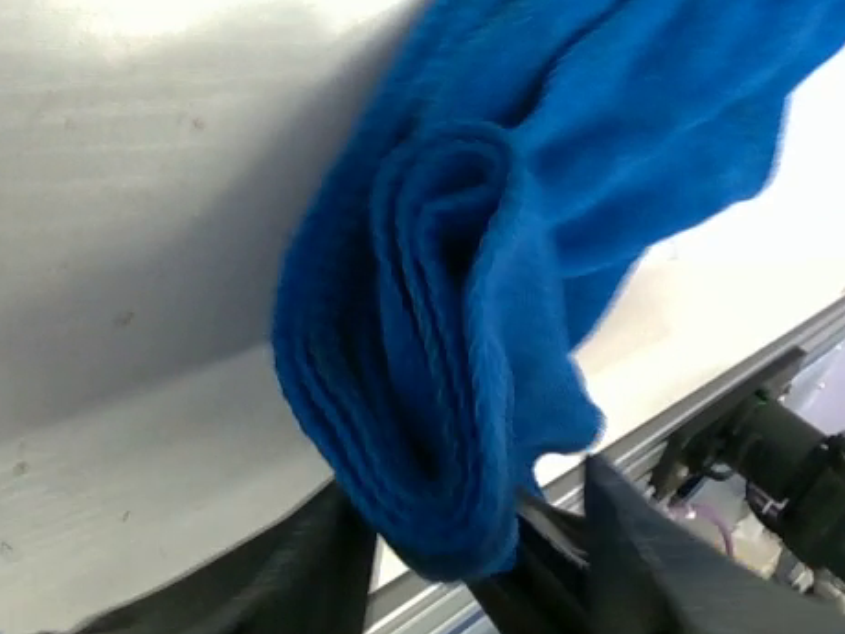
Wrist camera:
The forward distance from the fingertips along the gripper's axis to the blue towel at (x=583, y=94) is 7.6 cm.
The side of the gripper that the blue towel at (x=583, y=94) is on is the right.
